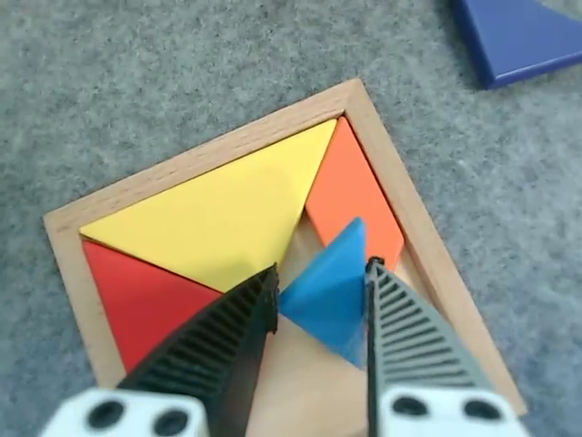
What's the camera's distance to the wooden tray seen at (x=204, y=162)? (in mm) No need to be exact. approximately 146 mm
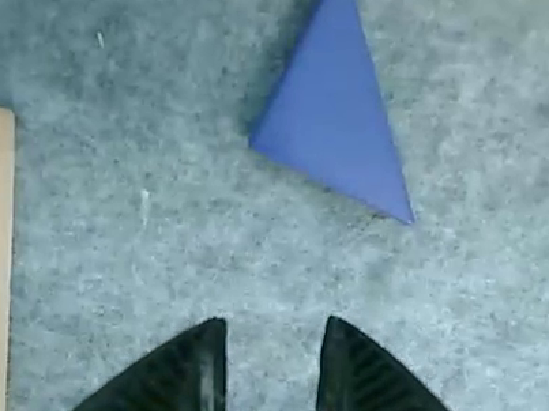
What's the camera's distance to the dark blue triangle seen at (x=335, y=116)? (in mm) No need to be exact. approximately 154 mm
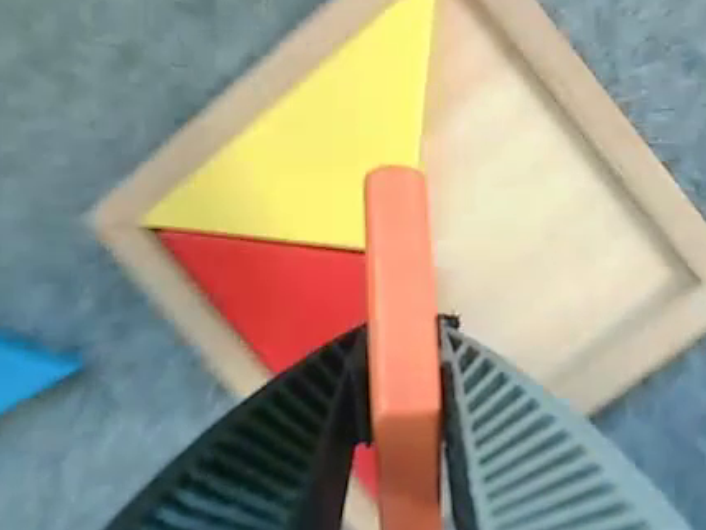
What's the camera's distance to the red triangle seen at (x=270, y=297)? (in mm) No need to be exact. approximately 197 mm
